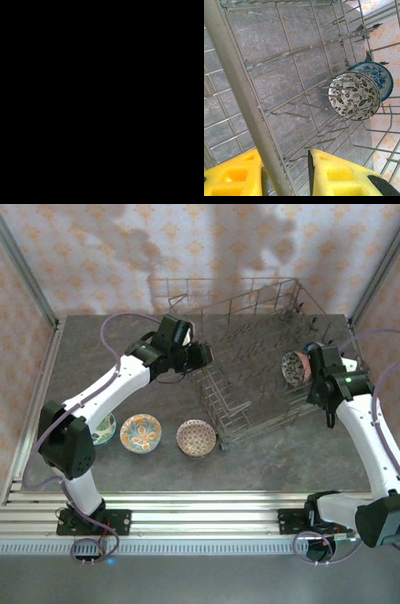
From this vantage point, how far off is the brown-patterned bowl at (354, 96)? Tell me briefly.

Approximately 41.9 centimeters.

The brown-patterned bowl at (354, 96) is how far from pixel (308, 86)? Tell me briefly.

It's about 12.0 centimeters.

Which is at a greater distance from the camera, pixel (241, 147) or the blue-white bowl at (381, 75)? Tell me briefly.

I'd go with the blue-white bowl at (381, 75).

In this picture, how far from the camera is pixel (337, 22)? Tell me briefly.

50.2 centimeters from the camera.

Pixel (395, 82) is it farther from camera than pixel (322, 64)? Reply YES or NO.

YES

Could you check which is nearer to the camera, pixel (253, 52) or pixel (297, 172)? Tell me briefly.

Pixel (253, 52), it seems.

Tell me if pixel (308, 86) is nearer to the camera than 20 centimeters. Reply YES or NO.

NO

Estimate the real-world distance between the blue-white bowl at (381, 75) and pixel (241, 147). Tell me briefly.

I'd say 36.6 centimeters.

